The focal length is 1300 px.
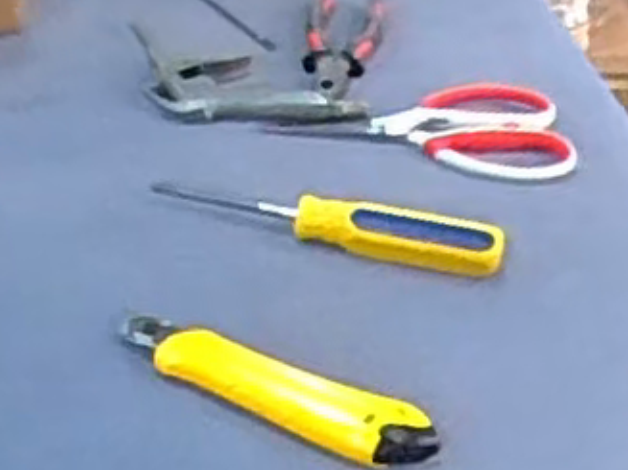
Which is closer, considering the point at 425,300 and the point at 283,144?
the point at 425,300

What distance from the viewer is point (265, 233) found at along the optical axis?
733 millimetres

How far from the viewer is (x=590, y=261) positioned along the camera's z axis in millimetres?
762

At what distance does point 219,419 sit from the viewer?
0.613 metres

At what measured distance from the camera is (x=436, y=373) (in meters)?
0.653

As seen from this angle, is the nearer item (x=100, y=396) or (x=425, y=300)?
(x=100, y=396)

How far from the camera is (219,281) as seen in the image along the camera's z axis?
70.2cm

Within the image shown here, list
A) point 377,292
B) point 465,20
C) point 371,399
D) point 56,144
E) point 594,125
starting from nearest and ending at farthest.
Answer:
1. point 371,399
2. point 377,292
3. point 56,144
4. point 594,125
5. point 465,20

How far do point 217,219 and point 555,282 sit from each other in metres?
0.195

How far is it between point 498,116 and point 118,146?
250 millimetres

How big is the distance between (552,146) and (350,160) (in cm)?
13.1

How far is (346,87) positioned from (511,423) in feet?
1.029

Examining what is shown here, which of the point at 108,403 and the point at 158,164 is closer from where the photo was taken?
the point at 108,403

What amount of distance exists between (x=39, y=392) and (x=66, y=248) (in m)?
0.112

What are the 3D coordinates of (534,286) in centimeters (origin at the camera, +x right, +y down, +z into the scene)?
(12.3, 2.9, 73.4)

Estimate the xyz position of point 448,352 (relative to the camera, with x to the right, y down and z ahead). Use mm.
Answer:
(69, 60, 671)

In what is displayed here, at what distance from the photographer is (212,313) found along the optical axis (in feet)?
2.210

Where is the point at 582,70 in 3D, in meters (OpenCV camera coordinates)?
(0.195, -0.120, 0.960)

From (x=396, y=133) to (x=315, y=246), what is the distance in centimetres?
14.0

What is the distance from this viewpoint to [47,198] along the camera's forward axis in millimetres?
737

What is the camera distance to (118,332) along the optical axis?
65.4 centimetres

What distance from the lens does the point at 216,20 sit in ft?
3.095

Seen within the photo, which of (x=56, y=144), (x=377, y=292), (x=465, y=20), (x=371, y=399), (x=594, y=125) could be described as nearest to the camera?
(x=371, y=399)
